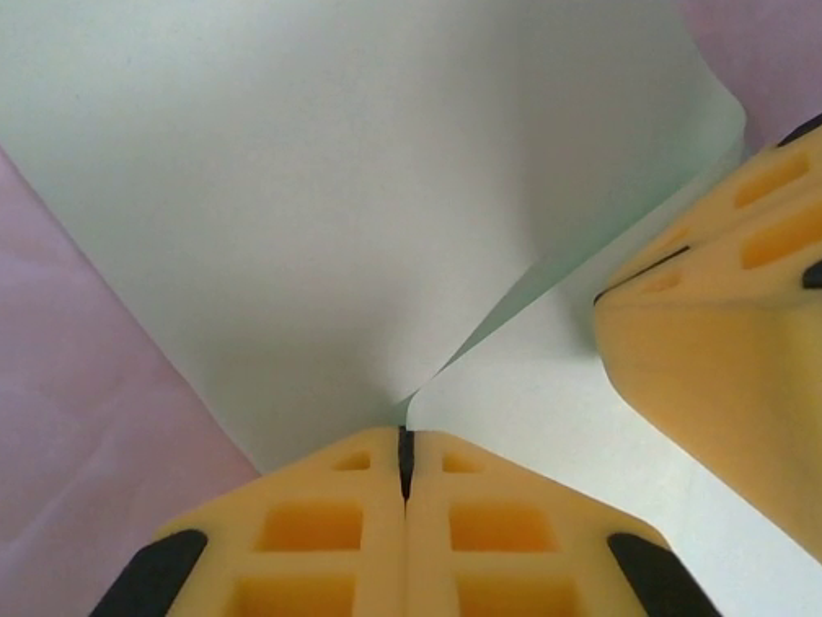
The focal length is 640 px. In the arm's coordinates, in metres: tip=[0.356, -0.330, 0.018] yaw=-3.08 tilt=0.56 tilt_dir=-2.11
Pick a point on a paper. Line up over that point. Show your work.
Paper: at (530, 395)
Spot straight below the gripper: (400, 457)
Gap right in the image ≈ 0.022 m
Gap up in the image ≈ 0.008 m
Image right, in the arm's axes = (cos(yaw), sin(yaw)) = (cos(-3.08), sin(-3.08)) = (-0.998, -0.062)
Image up, in the arm's axes = (-sin(yaw), cos(yaw)) = (0.062, -0.998)
Move = gap right × image right + gap up × image up = 0.022 × (-0.998, -0.062) + 0.008 × (0.062, -0.998) = (-0.021, -0.009) m
New position = tip + move = (0.356, -0.330) + (-0.021, -0.009) = (0.335, -0.339) m
Length of the move = √((-0.021)² + (-0.009)²) = 0.023 m
Lined up before moving (within 0.02 m)? 0.023 ≥ 0.02, so no
